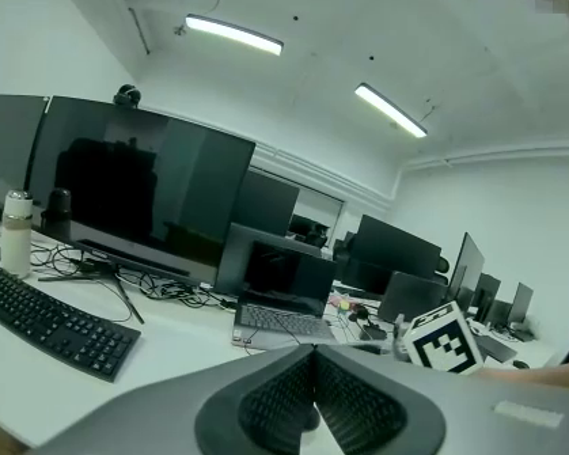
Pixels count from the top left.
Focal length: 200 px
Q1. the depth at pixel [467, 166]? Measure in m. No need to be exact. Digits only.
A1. 2.4

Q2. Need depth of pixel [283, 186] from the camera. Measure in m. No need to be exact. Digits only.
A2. 0.9

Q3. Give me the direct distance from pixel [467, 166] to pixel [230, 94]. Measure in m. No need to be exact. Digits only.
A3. 3.9

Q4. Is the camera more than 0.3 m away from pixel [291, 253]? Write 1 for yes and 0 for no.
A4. 1

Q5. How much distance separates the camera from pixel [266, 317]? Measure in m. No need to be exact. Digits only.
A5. 0.6

